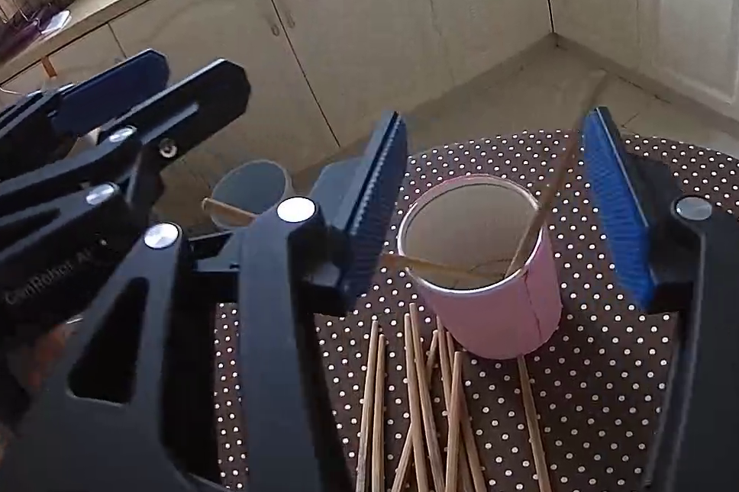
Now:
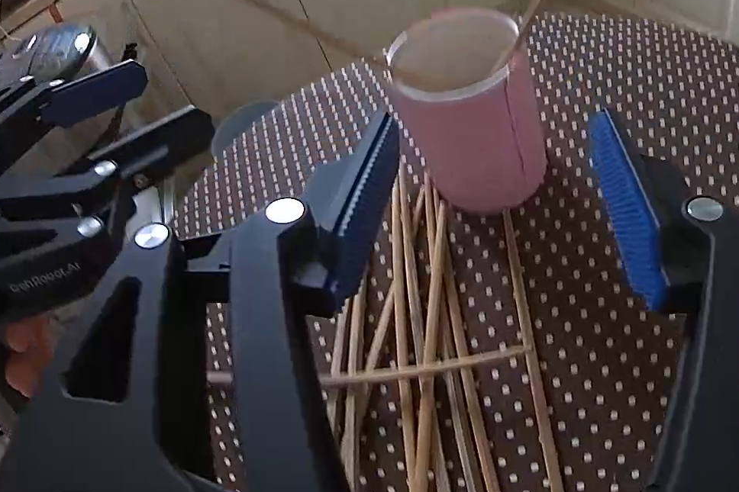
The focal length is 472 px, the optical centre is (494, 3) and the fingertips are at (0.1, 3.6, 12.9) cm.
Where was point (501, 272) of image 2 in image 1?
[517, 419]
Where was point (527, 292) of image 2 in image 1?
[543, 438]
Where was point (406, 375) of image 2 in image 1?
out of view
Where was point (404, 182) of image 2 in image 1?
[416, 322]
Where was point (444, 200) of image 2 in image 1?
[459, 347]
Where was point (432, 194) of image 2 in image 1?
[446, 340]
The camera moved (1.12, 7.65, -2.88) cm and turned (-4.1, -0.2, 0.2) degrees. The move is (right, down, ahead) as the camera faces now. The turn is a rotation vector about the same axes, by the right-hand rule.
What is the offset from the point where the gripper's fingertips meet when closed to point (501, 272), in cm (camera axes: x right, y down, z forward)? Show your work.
In image 1: (517, 419)
Lens distortion: too large to triangulate
Estimated depth ≈ 24.7 cm
Right of the camera ≈ 0.4 cm
Down from the camera ≈ 16.0 cm
Offset = (right, down, depth) - fingertips = (0.4, 16.0, 24.7) - (0.1, 3.6, 12.9) = (0.3, 12.4, 11.8) cm
Between the fingers? no
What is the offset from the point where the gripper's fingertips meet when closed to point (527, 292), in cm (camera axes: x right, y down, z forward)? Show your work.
In image 1: (543, 438)
Lens distortion: too large to triangulate
Estimated depth ≈ 23.3 cm
Right of the camera ≈ 1.9 cm
Down from the camera ≈ 16.6 cm
Offset = (right, down, depth) - fingertips = (1.9, 16.6, 23.3) - (0.1, 3.6, 12.9) = (1.8, 13.0, 10.4) cm
Between the fingers? no
